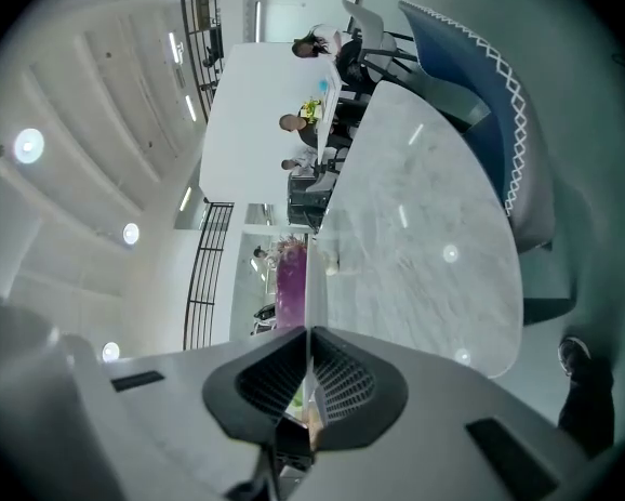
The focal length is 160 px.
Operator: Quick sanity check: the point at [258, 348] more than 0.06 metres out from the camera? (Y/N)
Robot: Y.
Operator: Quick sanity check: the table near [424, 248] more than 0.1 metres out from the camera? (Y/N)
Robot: Y.
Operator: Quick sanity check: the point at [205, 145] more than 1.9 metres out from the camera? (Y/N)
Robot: Y.
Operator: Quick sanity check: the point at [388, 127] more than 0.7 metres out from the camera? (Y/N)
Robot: N.
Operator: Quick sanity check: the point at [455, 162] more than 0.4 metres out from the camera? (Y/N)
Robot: N.
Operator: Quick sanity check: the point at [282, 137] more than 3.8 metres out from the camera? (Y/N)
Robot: N.
